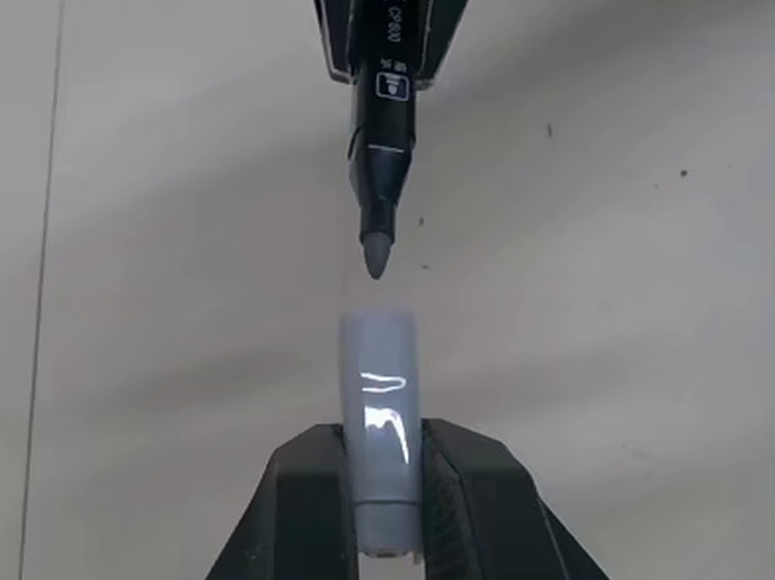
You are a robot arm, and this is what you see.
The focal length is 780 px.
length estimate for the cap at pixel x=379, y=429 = 3 cm
